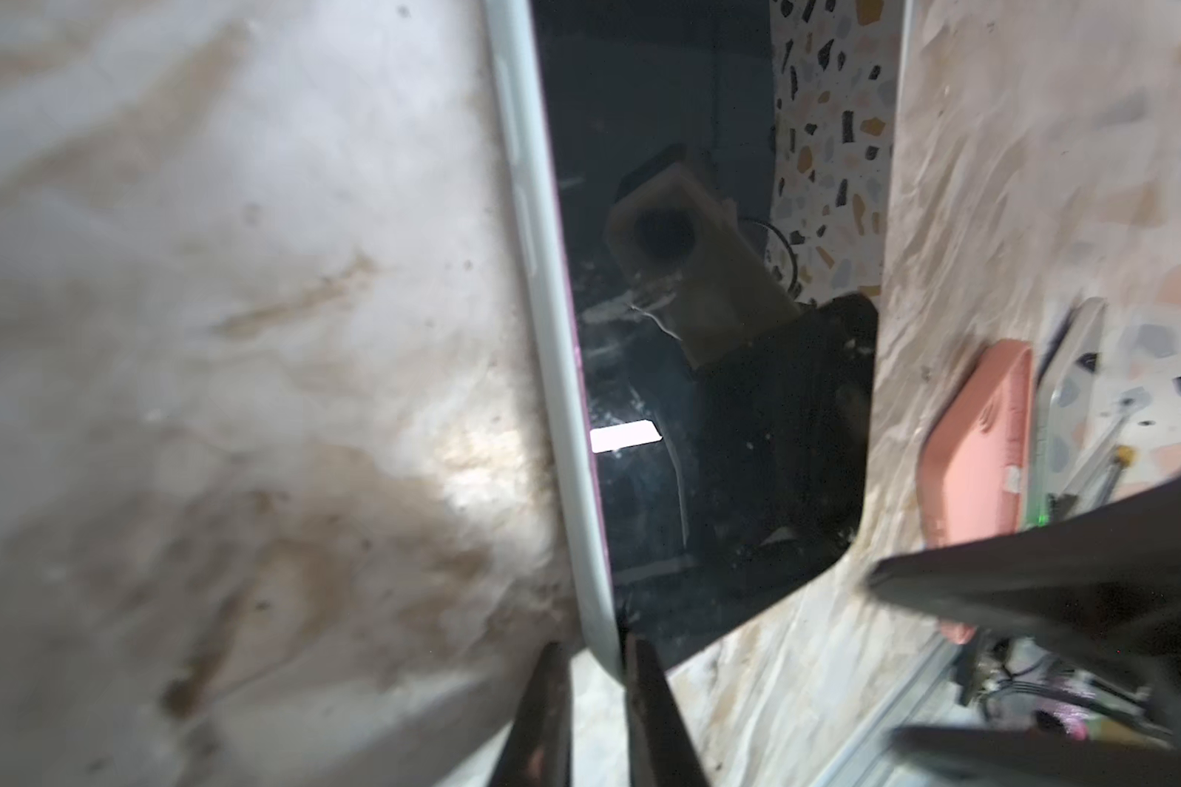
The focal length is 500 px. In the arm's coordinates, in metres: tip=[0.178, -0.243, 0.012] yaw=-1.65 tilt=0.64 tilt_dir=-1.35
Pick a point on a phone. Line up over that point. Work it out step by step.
Phone: at (760, 488)
Going straight down, the gripper lands at: (592, 674)
Gap right in the image ≈ 0.044 m
Gap up in the image ≈ 0.024 m
Image right, in the arm's axes = (cos(yaw), sin(yaw)) = (cos(-1.65), sin(-1.65)) = (-0.079, -0.997)
Image up, in the arm's axes = (-sin(yaw), cos(yaw)) = (0.997, -0.079)
Move = gap right × image right + gap up × image up = 0.044 × (-0.079, -0.997) + 0.024 × (0.997, -0.079) = (0.020, -0.046) m
New position = tip + move = (0.178, -0.243) + (0.020, -0.046) = (0.198, -0.289) m
Length of the move = √(0.020² + (-0.046)²) = 0.050 m
Lined up before moving (within 0.02 m)? 0.050 ≥ 0.02, so no
